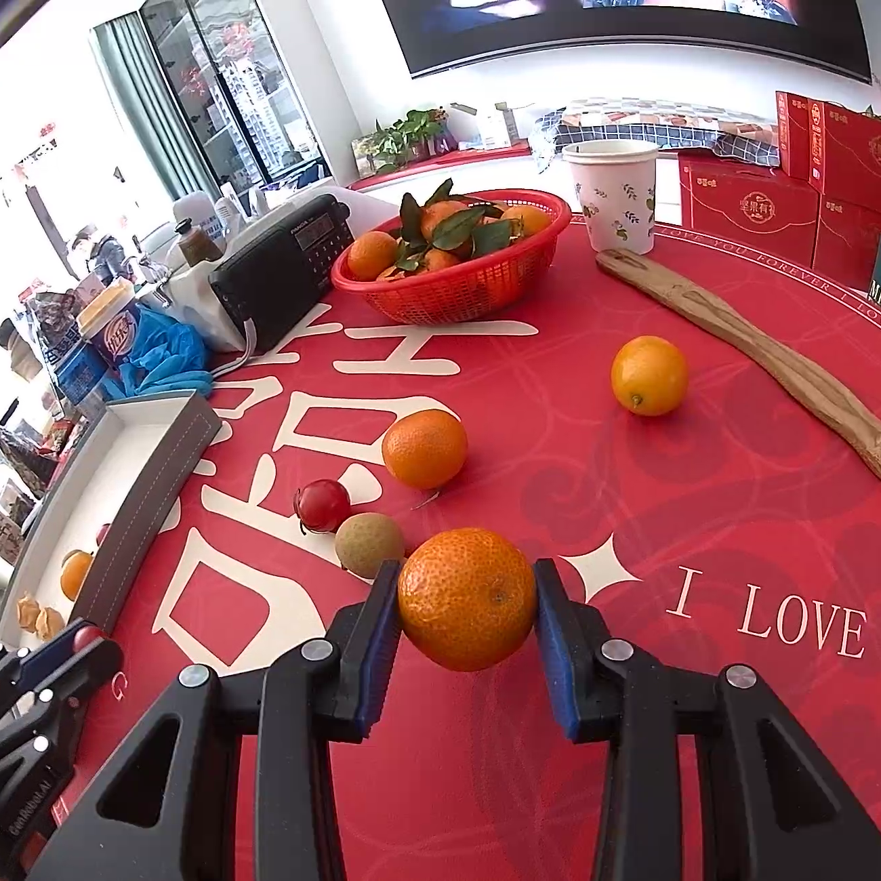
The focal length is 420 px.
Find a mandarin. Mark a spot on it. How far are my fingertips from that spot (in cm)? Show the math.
Where the fingertips would meet: at (471, 578), depth ≈ 12.9 cm
Mandarin: at (467, 598), depth ≈ 9.3 cm
Ahead = object depth − fingertip depth = 9.3 − 12.9 = -3.6 cm
Right of the fingertips ≈ -0.1 cm
Down from the fingertips ≈ -0.5 cm
Straight-line distance = √(ahead² + right² + down²) = √((-3.6)² + (-0.1)² + (-0.5)²) = 3.6 cm
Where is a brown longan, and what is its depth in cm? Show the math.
Location: (369, 544)
Edges: (339, 560), (399, 527)
Span in the image = √((399 − 339)² + (560 − 527)²) = 68 px
Actual span ≈ 2.6 cm
Depth = focal length × actual span ÷ span in the image = 420 × 2.6 ÷ 68 = 16.1 cm
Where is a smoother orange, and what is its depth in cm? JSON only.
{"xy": [648, 375], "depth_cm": 15.3}
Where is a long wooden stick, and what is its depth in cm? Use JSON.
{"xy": [803, 387], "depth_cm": 14.8}
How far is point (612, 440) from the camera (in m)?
0.17
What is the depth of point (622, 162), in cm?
20.7
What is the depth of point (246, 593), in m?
0.17
